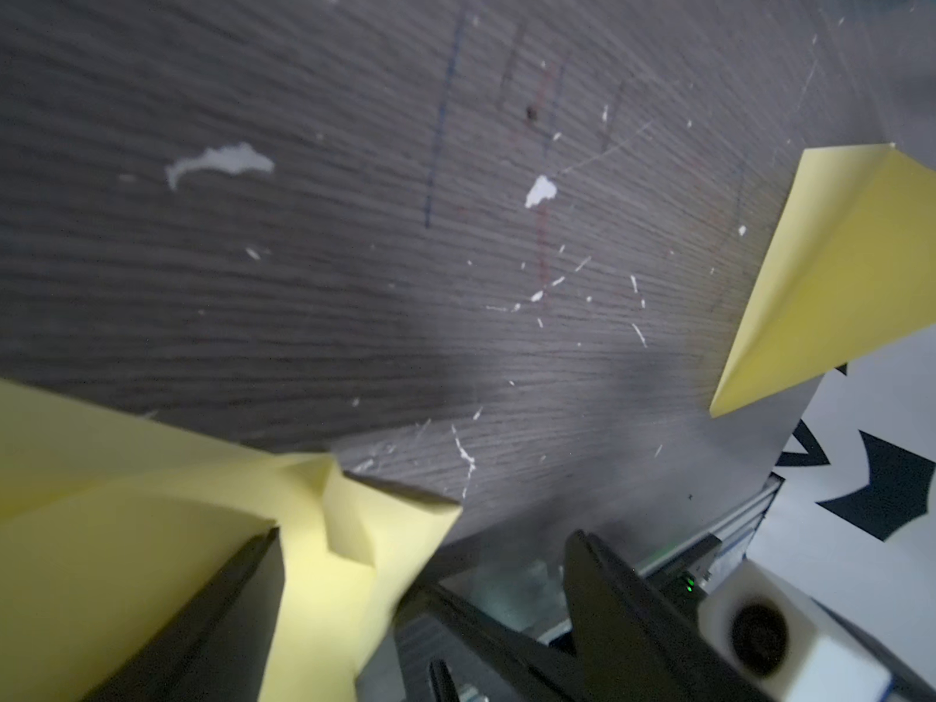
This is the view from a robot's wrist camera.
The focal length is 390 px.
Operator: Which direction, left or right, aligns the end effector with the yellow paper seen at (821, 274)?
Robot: Right, I think.
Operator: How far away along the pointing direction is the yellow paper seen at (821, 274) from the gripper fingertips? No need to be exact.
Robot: 17 centimeters in the pointing direction.
